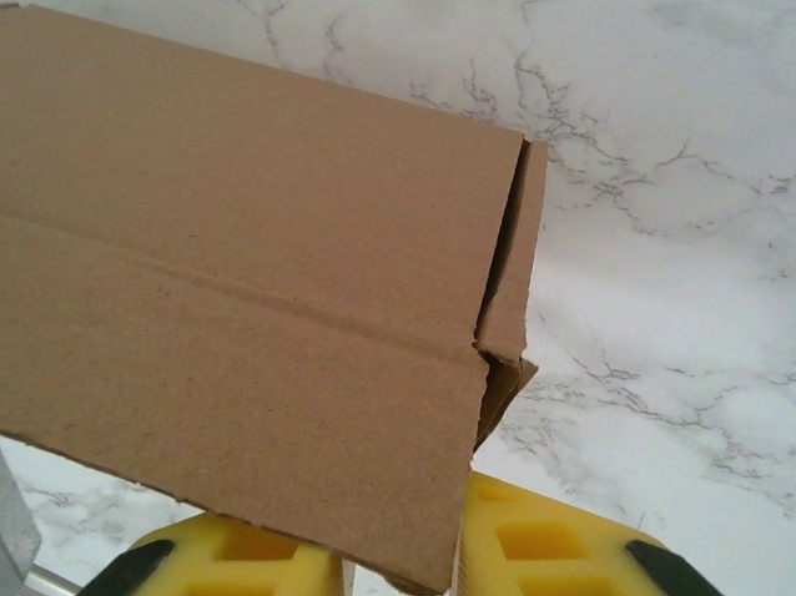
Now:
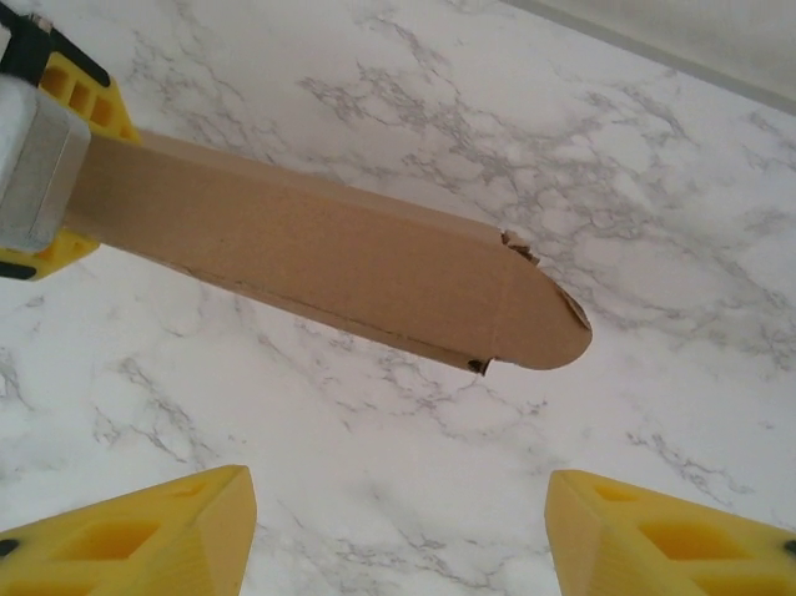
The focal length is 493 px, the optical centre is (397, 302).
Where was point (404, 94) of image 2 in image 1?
out of view
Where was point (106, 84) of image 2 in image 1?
moved
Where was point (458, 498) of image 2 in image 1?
[657, 315]
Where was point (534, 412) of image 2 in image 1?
[781, 189]
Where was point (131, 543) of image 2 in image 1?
on the gripper
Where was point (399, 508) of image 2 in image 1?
[574, 330]
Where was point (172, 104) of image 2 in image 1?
out of view
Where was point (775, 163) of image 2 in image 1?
out of view
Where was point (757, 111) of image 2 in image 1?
out of view
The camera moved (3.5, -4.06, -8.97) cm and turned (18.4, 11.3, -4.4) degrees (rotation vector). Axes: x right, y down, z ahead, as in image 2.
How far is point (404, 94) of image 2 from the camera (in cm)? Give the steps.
Match in image 1: out of view, so can't triangulate
Estimated depth ≈ 42.9 cm
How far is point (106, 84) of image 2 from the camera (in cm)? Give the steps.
Match in image 1: it moved, so can't triangulate
Estimated depth ≈ 20.1 cm
